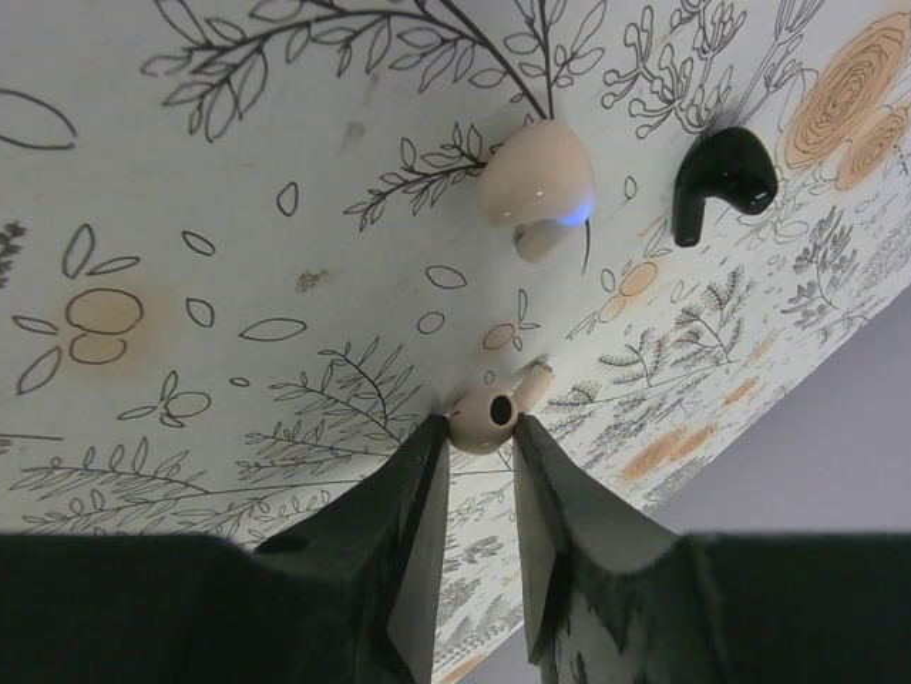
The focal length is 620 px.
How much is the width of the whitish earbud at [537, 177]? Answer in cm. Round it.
2cm

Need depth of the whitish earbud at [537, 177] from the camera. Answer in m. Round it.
0.09m

